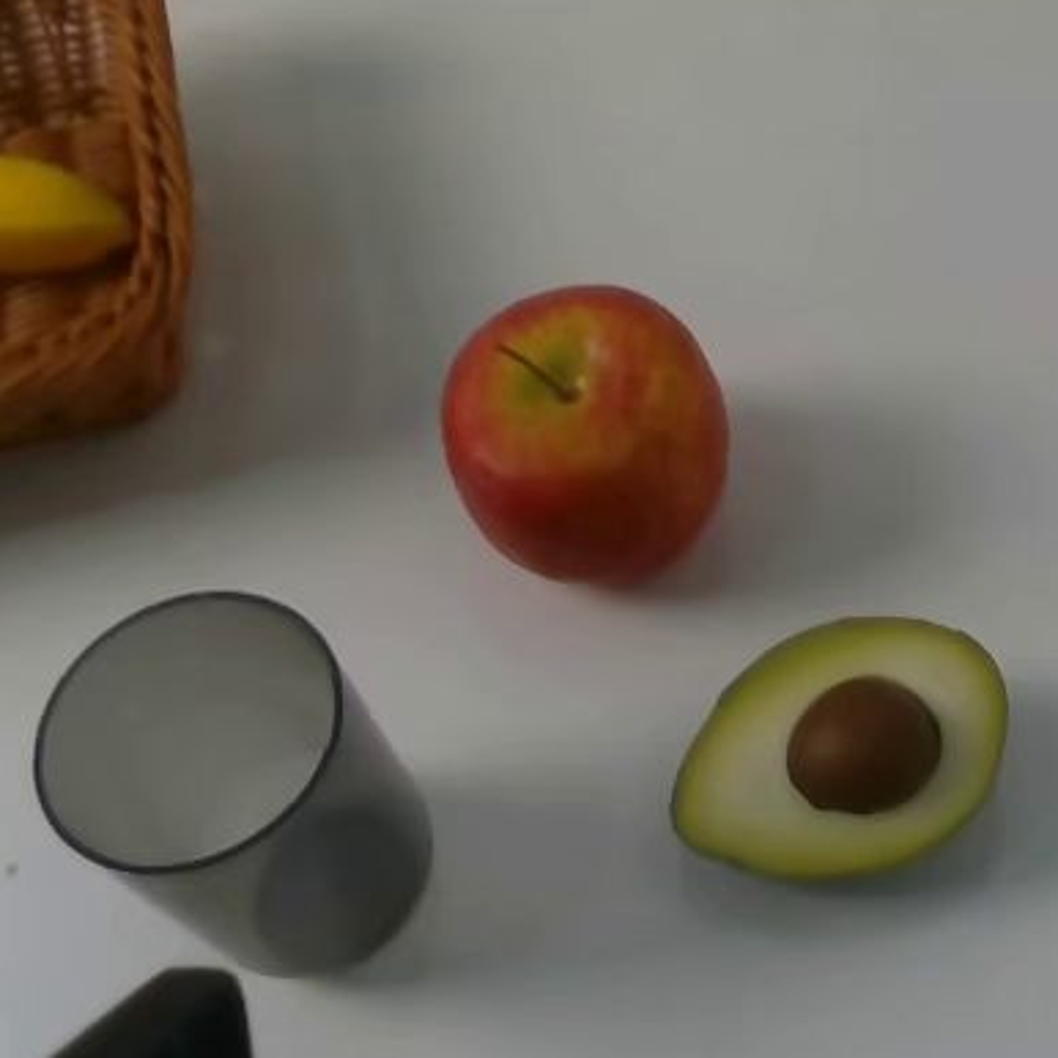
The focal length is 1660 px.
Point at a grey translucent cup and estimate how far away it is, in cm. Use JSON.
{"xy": [228, 777], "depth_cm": 44.1}
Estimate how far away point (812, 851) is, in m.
0.43
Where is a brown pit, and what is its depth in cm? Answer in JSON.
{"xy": [845, 749], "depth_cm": 42.0}
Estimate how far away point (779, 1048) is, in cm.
42.9
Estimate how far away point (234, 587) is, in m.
0.52
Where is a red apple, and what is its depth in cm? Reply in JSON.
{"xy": [585, 434], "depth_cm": 44.6}
